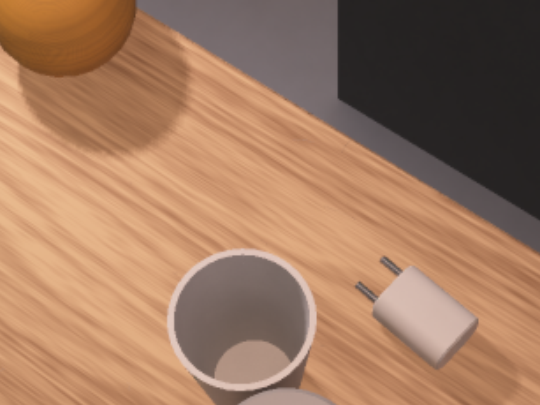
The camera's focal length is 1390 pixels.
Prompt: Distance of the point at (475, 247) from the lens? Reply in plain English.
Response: 73.2 centimeters from the camera.

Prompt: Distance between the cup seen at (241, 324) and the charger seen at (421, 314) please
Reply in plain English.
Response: My estimate is 8.9 centimeters.

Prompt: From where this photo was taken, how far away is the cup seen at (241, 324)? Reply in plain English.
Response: Roughly 69.5 centimeters.

